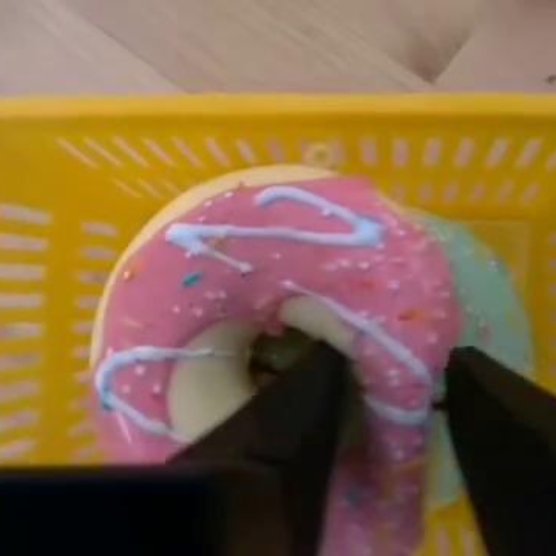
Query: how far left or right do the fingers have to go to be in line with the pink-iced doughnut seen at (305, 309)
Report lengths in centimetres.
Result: Left by 1.9 cm
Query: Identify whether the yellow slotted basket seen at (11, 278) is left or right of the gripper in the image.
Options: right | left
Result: left
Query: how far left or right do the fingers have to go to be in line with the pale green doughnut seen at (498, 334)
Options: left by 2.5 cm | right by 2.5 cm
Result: right by 2.5 cm
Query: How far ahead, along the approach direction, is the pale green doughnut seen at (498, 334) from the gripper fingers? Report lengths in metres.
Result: 0.011 m
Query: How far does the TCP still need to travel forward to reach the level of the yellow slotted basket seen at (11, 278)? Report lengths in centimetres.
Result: 1.5 cm
